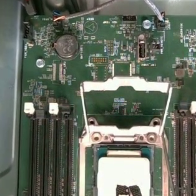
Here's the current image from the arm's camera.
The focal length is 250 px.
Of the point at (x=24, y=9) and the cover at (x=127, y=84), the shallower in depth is the cover at (x=127, y=84).
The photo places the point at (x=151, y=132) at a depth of 20.5 cm.
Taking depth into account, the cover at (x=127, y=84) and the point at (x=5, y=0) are 12.0 cm apart.
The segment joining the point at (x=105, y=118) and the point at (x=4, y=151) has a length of 8.5 cm.
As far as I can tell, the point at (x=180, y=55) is 21.3 cm from the camera.
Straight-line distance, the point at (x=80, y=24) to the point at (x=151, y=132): 11.4 cm.
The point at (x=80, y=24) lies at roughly 22.3 cm from the camera.
